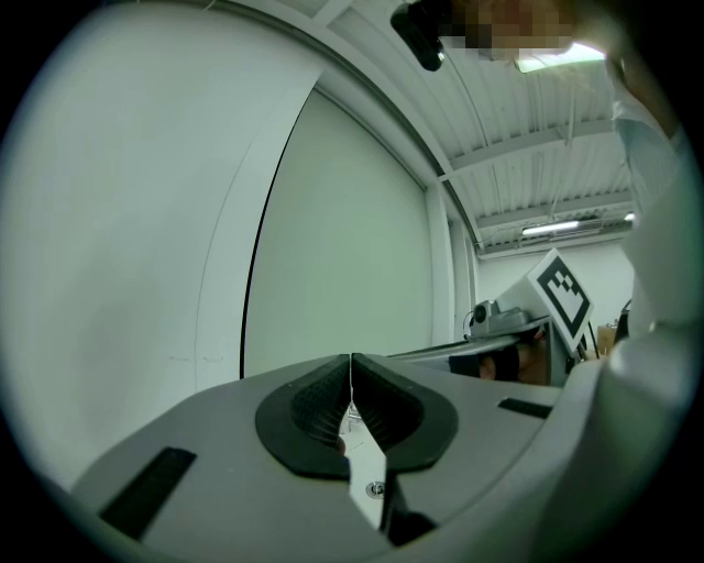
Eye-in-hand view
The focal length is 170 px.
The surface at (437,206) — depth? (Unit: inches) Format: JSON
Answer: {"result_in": 62.8}
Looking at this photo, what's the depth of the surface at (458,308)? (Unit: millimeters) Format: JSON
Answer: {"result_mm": 2085}
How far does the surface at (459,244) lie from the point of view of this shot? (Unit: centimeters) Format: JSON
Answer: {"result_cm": 223.9}
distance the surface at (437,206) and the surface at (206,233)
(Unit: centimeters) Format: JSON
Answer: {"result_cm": 193.6}
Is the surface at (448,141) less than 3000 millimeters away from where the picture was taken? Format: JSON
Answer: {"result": true}
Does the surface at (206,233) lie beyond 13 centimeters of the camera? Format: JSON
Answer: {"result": true}
